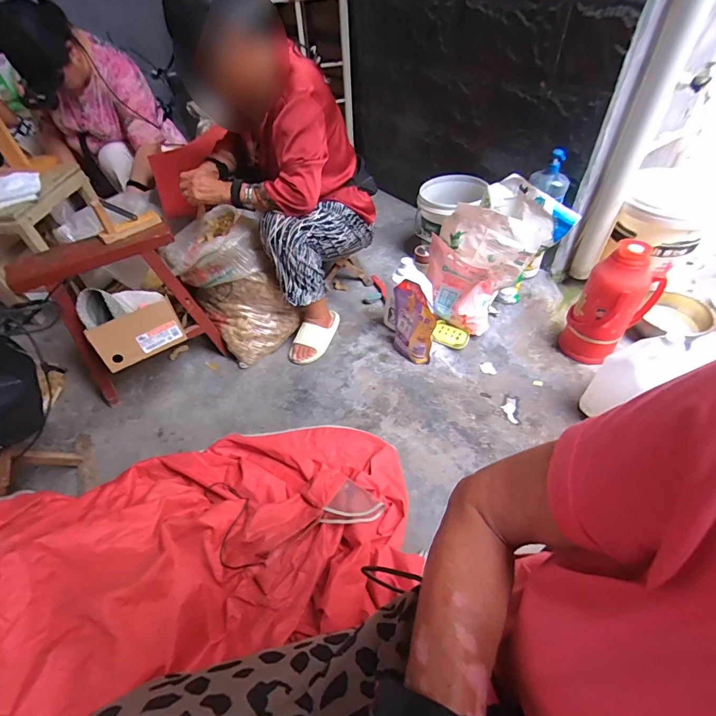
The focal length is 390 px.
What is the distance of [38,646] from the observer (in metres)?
0.654

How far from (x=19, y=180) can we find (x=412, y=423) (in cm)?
147.9

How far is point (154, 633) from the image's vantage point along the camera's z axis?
0.703 meters

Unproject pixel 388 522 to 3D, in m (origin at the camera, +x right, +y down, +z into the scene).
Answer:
(0.071, 0.383, 0.895)

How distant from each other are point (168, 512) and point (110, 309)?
536 millimetres

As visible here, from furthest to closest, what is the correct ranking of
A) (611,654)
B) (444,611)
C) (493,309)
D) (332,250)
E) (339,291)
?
1. (339,291)
2. (493,309)
3. (332,250)
4. (444,611)
5. (611,654)

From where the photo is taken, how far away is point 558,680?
24.0cm

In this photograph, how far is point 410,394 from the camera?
117.2 centimetres

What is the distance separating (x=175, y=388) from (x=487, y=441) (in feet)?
3.218

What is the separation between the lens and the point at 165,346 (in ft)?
3.560

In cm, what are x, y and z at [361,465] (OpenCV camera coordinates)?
(0.9, 28.3, 101.7)

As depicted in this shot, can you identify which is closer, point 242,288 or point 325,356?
point 242,288

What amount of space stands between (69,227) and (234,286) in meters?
0.590

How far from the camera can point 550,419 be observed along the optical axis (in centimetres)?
117.9

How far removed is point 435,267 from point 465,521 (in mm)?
1082

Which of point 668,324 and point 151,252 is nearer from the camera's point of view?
point 151,252

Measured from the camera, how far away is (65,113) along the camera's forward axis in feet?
4.656

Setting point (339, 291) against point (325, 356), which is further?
point (339, 291)

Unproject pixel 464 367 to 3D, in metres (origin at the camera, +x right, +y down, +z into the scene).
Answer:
(0.360, 0.032, 1.302)

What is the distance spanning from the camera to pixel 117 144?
4.947 feet

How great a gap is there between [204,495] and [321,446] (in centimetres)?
31.6

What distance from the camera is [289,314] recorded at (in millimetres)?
1305

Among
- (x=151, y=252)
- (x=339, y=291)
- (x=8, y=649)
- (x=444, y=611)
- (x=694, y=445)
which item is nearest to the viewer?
(x=694, y=445)
